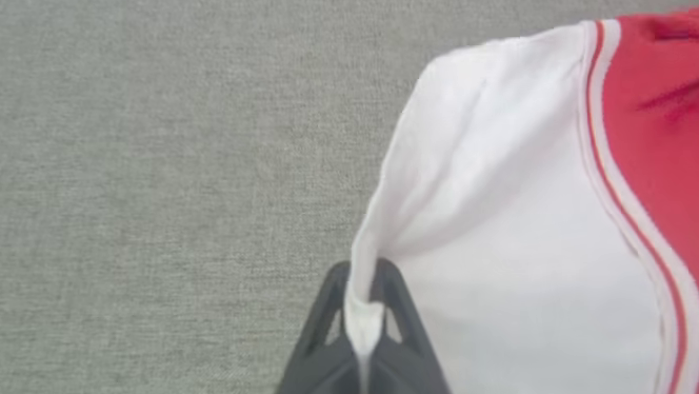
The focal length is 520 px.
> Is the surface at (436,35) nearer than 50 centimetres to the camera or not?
yes
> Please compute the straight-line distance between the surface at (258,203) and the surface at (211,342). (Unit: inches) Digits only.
2.1
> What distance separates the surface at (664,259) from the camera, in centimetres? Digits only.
16.3
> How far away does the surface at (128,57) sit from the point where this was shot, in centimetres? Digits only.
24.4
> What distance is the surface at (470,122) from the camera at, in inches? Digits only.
6.7
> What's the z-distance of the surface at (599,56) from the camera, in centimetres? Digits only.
19.1
